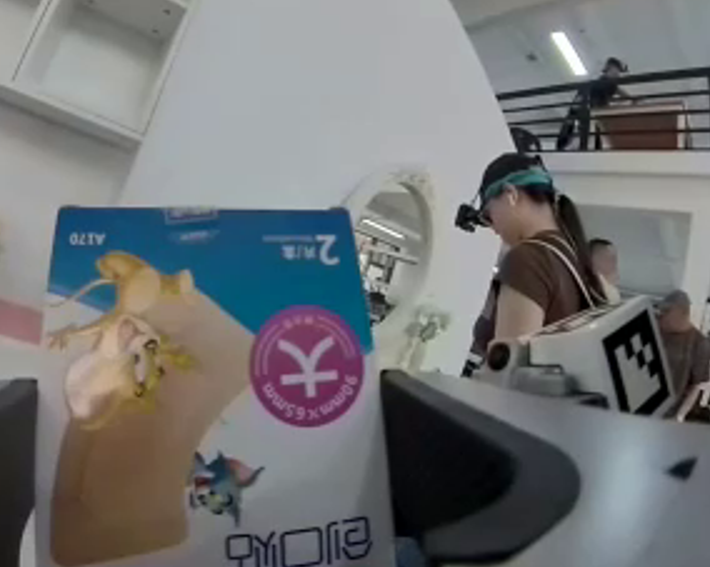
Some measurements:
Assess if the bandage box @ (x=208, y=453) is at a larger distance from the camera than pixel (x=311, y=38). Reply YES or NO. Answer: NO
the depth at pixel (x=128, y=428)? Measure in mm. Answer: Close to 81 mm.
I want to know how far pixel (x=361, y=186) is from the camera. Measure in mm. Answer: 1334 mm or so.
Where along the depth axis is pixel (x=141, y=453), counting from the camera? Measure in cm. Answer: Looks like 8.1 cm.
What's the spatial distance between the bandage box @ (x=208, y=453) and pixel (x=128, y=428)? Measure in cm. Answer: Best guess: 2.1 cm.
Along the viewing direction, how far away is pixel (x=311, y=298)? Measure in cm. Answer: 10.6 cm.
